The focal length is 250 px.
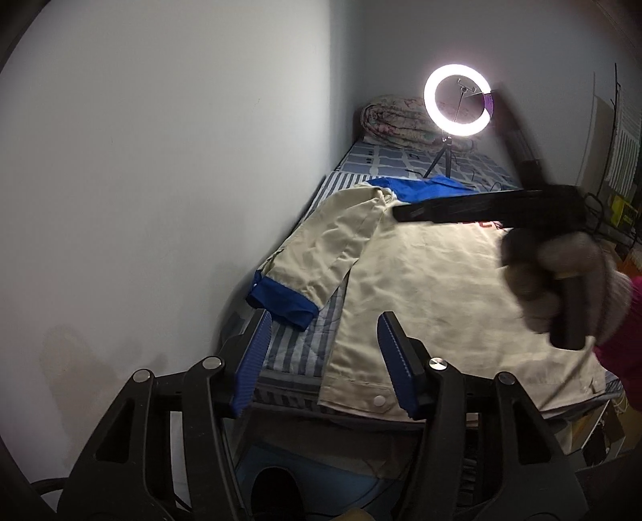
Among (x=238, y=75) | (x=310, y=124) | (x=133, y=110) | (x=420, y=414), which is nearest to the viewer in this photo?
(x=420, y=414)

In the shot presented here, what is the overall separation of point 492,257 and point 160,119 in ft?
2.058

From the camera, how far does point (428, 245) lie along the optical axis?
0.510 m

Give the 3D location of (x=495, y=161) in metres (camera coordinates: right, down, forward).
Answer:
(1.367, -0.736, 1.478)

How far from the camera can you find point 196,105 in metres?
0.216

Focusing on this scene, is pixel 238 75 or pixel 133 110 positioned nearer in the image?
pixel 133 110

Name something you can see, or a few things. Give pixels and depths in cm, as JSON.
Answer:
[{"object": "blue cuff", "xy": [280, 301], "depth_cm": 37.3}, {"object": "beige work jacket", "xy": [422, 289], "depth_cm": 41.2}, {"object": "bed", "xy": [296, 360], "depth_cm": 30.6}, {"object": "snap button", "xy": [377, 400], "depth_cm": 26.0}, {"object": "white wall", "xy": [161, 160], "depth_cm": 19.4}]

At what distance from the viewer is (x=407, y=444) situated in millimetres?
446

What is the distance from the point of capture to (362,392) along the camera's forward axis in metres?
0.270

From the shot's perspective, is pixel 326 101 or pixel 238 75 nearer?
pixel 238 75

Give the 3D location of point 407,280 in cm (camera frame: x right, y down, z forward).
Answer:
(15.7, 4.5, 43.1)

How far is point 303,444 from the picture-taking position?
460 millimetres

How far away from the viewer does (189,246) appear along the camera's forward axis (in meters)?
0.267

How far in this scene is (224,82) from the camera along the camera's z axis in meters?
0.244

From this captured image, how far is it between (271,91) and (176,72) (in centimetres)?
23.4

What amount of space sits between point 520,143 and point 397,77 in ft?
5.735

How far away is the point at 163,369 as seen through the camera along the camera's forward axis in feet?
0.758

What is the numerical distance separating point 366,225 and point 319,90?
442 millimetres
